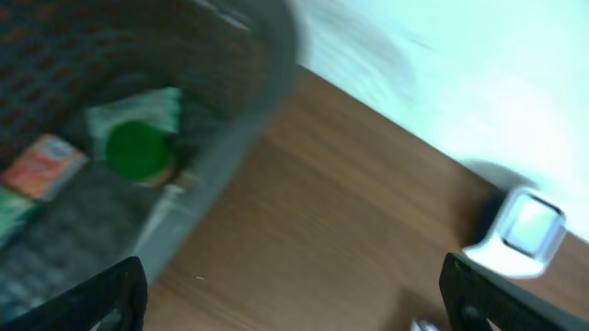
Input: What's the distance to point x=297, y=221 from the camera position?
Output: approx. 463 millimetres
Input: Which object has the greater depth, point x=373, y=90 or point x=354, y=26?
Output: point x=373, y=90
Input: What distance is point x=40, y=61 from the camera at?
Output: approx. 433 millimetres
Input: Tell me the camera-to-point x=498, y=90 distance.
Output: approx. 374 millimetres
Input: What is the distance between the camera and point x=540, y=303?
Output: approx. 63 millimetres
